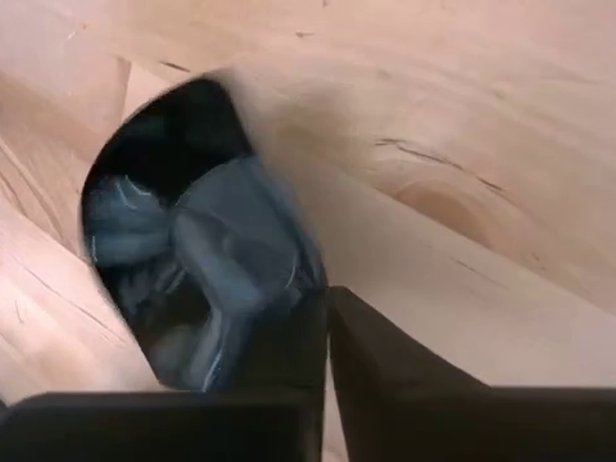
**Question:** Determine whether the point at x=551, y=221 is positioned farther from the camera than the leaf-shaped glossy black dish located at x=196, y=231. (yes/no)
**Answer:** No

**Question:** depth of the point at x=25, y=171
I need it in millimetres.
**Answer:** 186 mm

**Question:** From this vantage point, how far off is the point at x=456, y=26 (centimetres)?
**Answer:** 9.7 cm

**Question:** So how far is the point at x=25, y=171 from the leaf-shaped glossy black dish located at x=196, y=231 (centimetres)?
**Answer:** 12.0 cm

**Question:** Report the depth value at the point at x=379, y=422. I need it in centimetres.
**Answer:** 6.7 cm

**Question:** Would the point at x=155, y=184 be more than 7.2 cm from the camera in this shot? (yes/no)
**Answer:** Yes

